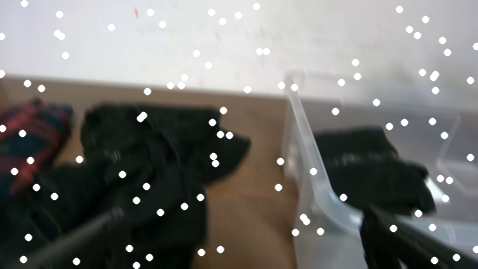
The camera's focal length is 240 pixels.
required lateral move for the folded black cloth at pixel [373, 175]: right
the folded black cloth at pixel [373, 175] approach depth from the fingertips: 16.9 cm
